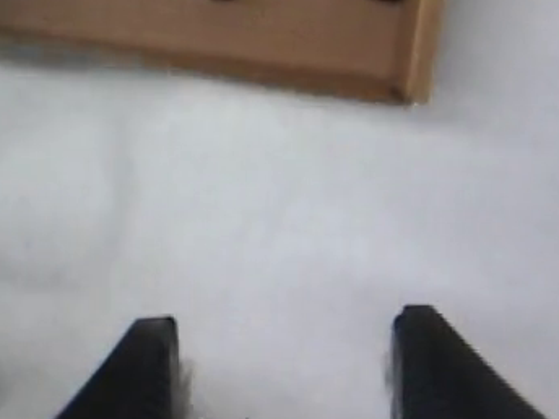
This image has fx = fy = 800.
camera range to pixel (x=530, y=49) (metres): 0.209
camera range to pixel (x=493, y=124) (metres): 0.215
camera range to pixel (x=504, y=151) (metres): 0.216
camera range to pixel (x=298, y=349) (metres): 0.239
camera range to pixel (x=499, y=254) (metres): 0.224
camera range to pixel (x=465, y=91) (metres): 0.214
lens-to-pixel (x=30, y=138) distance (metres): 0.233
direct distance pixel (x=493, y=124)–pixel (x=530, y=49) (metres): 0.022
